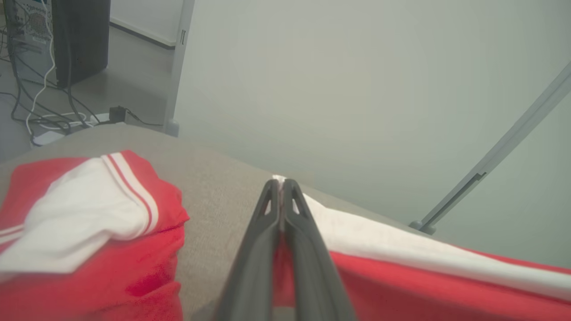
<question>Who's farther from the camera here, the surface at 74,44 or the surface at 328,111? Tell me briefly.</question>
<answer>The surface at 74,44, by depth.</answer>
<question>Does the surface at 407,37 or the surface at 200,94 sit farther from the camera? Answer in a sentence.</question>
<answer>My answer is the surface at 200,94.</answer>
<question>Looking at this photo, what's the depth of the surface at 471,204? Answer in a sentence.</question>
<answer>The depth is 774 millimetres.</answer>
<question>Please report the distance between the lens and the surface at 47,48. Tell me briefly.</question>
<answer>Maybe 803 millimetres.</answer>
